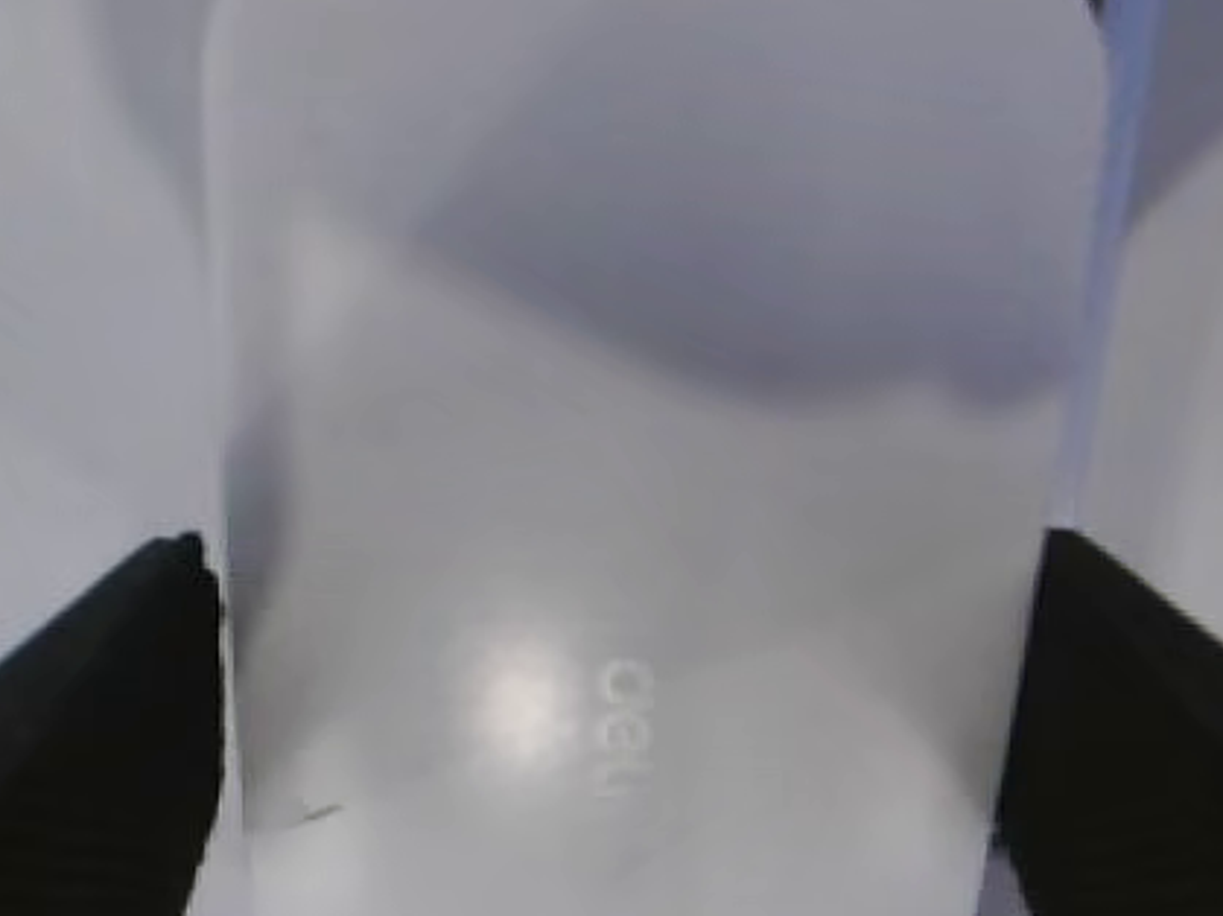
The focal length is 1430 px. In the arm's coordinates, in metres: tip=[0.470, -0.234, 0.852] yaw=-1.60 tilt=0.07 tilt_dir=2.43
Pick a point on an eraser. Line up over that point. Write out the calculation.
Eraser: pixel (640, 436)
Going straight down, the gripper lands at: (600, 623)
Gap right in the picture ≈ 0.002 m
Gap up in the picture ≈ 0.023 m
Picture right, in the arm's axes = (cos(yaw), sin(yaw)) = (cos(-1.60), sin(-1.60)) = (-0.029, -1.000)
Picture up, in the arm's axes = (-sin(yaw), cos(yaw)) = (1.000, -0.029)
Move = gap right * picture right + gap up * picture up = 0.002 * (-0.029, -1.000) + 0.023 * (1.000, -0.029) = (0.023, -0.003) m
Target = tip + move = (0.470, -0.234) + (0.023, -0.003) = (0.493, -0.237) m
Length of the move = sqrt(0.023^2 + (-0.003)^2) = 0.023 m
Lined up before the move (within 0.02 m)? 0.023 >= 0.02, so no
